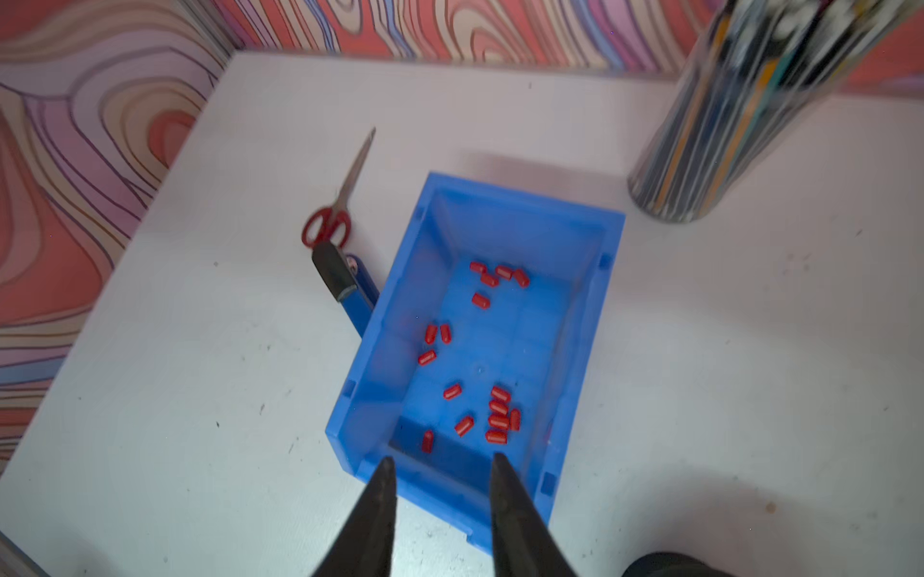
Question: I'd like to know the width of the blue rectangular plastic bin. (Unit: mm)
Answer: Something like 159 mm.

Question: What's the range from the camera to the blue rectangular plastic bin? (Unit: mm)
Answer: The blue rectangular plastic bin sits about 251 mm away.

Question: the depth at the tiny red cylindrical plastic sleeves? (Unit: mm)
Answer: 303 mm, roughly.

